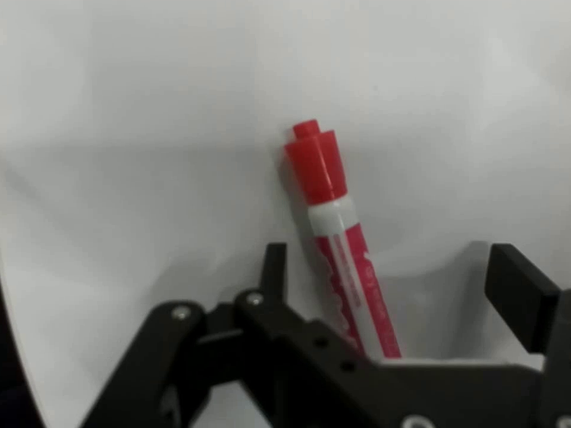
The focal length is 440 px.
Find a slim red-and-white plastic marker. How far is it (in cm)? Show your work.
Position in the image: (314, 150)
Edge pixels: (319, 249), (362, 236)
Span in the image = √((362 − 319)² + (249 − 236)²) = 45 px
Actual span ≈ 1.6 cm
Depth = focal length × actual span / span in the image = 440 × 1.6 / 45 = 15.6 cm
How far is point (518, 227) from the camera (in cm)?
17.1
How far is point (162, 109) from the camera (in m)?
0.159
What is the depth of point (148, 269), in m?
0.168
